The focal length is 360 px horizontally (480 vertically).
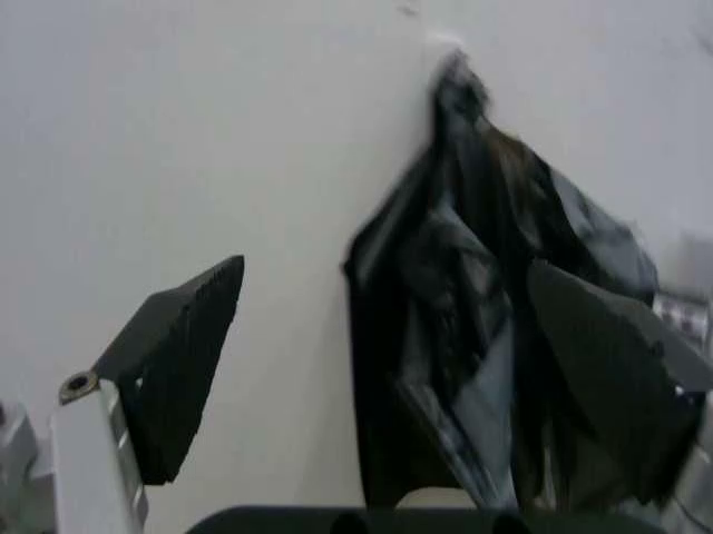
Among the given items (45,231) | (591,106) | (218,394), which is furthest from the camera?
(591,106)

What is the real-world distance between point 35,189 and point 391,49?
366mm

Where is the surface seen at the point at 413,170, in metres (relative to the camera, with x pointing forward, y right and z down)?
(0.407, 0.067, -0.082)

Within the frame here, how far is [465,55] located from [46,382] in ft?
1.717

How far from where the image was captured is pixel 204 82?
13.78 inches

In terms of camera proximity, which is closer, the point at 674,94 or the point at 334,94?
the point at 334,94

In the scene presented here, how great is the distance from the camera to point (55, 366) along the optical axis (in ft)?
1.065

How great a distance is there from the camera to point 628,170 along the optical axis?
59.0 cm

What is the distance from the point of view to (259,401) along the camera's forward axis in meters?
0.397

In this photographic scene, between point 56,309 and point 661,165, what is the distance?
0.870 metres

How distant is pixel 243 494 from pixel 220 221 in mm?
228

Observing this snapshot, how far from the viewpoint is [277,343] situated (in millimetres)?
400

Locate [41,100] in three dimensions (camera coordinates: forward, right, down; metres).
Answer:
(0.305, -0.267, -0.107)

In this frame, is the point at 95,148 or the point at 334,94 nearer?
the point at 95,148

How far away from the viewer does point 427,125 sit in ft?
1.459

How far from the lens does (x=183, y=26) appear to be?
13.36 inches

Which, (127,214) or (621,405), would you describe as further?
(127,214)

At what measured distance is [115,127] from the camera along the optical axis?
326 mm

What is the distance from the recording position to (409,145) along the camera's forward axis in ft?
1.438

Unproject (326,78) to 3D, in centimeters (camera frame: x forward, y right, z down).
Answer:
(39.5, -3.0, -15.6)

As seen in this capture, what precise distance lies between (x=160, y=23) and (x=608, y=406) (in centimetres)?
39.6

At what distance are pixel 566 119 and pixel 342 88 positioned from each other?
1.151 ft

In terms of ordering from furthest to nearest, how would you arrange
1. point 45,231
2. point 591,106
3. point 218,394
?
point 591,106
point 218,394
point 45,231
